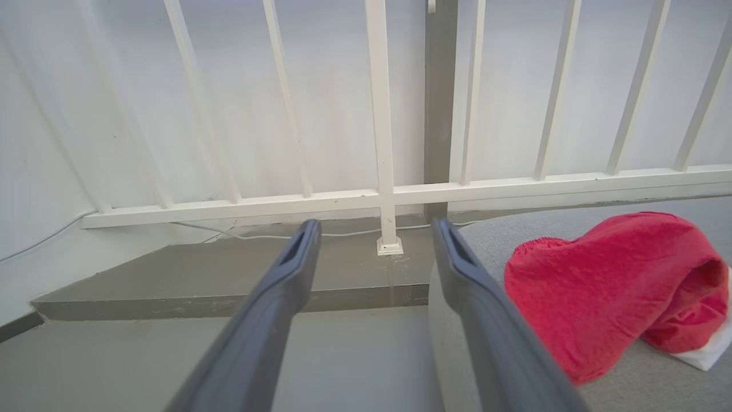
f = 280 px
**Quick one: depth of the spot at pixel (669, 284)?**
185 mm

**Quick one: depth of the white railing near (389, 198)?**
724 mm

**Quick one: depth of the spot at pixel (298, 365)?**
599 mm

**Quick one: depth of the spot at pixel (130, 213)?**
753 mm

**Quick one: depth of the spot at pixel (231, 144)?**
921 mm

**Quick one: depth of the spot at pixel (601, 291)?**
220 mm

